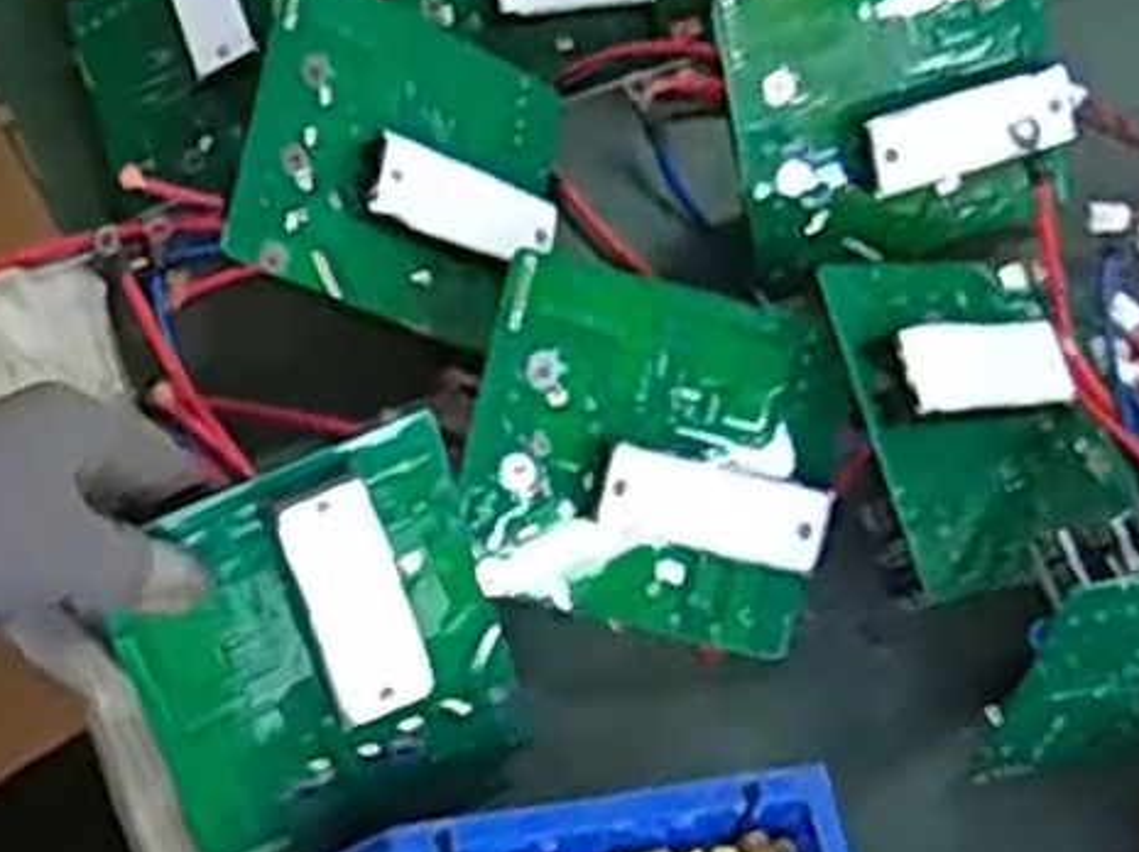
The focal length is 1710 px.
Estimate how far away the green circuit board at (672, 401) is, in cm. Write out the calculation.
Endpoints: (472, 408), (830, 503)
True size ≈ 12.9 cm
Apparent size = √((830 - 472)² + (503 - 408)²) = 370 px
Distance = focal length × true size / apparent size = 1710 × 12.9 / 370 = 59.6 cm
